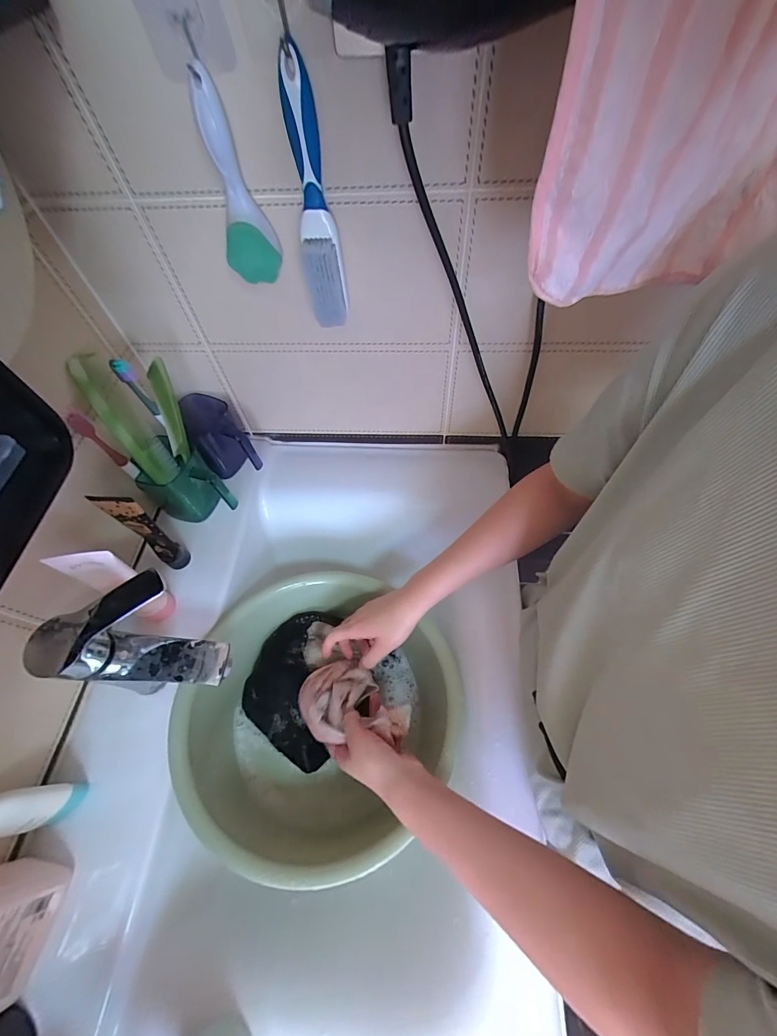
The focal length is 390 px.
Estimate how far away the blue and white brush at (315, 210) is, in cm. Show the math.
Edge pixels: (287, 37), (331, 327)
Real size across the line of sight ≈ 25.3 cm
Apparent size = √((331 - 287)² + (327 - 37)²) = 293 px
Distance from the camera = focal length · real size / apparent size = 390 · 25.3 / 293 = 33.7 cm
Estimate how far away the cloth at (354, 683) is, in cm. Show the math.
Edge pixels: (329, 624), (329, 746)
Real size across the line of sight ≈ 14.2 cm
Apparent size = 746 - 624 = 122 px
Distance from the camera = focal length · real size / apparent size = 390 · 14.2 / 122 = 45.4 cm
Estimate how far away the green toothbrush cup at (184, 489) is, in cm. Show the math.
Edge pixels: (157, 436), (234, 509)
Real size across the line of sight ≈ 14.0 cm
Apparent size = √((234 - 157)² + (509 - 436)²) = 106 px
Distance from the camera = focal length · real size / apparent size = 390 · 14.0 / 106 = 51.5 cm
